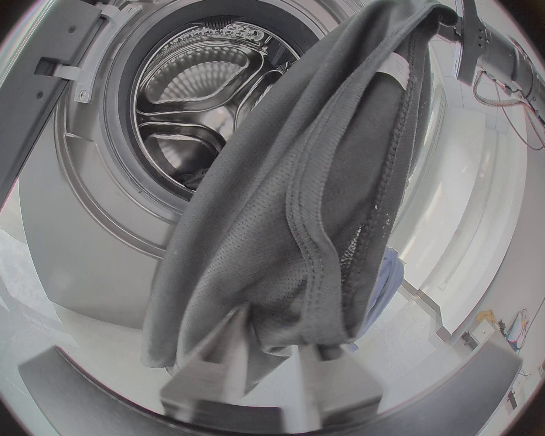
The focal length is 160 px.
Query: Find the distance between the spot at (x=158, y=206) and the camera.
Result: Approximately 16.2 cm
